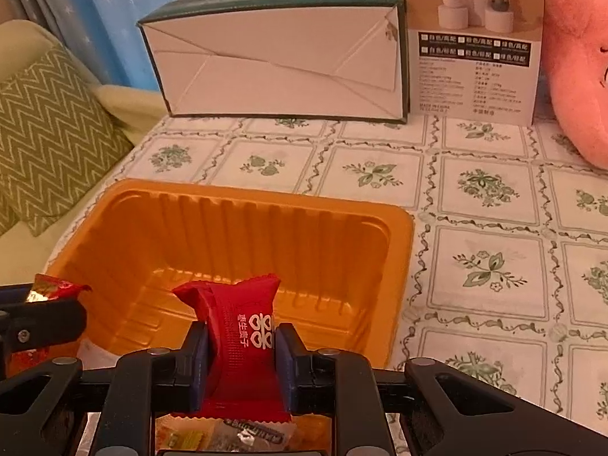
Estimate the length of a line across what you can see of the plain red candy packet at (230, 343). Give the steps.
True size ≈ 4.8 cm
Opposite edges: (226, 283), (235, 419)
Size in pixels = √((235 - 226)² + (419 - 283)²) = 136 px
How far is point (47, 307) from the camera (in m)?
0.150
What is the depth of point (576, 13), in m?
0.266
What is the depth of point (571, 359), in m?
0.197
